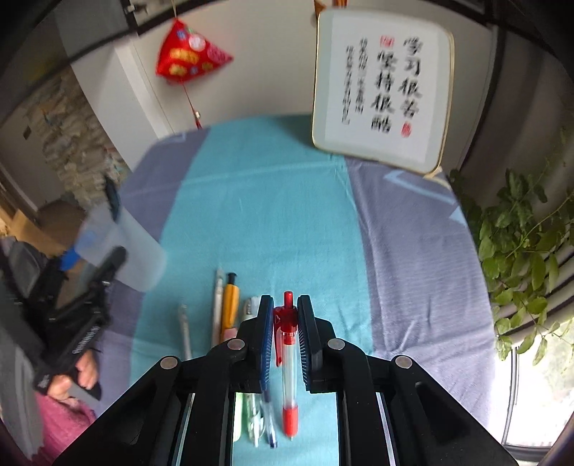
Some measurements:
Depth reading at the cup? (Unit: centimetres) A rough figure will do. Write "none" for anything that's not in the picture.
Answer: 21 cm
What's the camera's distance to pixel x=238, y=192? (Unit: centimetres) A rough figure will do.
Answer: 29 cm
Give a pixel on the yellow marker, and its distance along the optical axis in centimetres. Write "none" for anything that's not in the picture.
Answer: x=229, y=305, 20 cm
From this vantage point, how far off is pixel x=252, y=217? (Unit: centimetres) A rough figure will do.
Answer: 26 cm
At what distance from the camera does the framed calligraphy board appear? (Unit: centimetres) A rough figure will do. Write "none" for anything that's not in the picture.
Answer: 22 cm
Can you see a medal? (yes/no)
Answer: No
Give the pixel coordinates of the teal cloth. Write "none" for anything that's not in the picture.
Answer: x=272, y=222
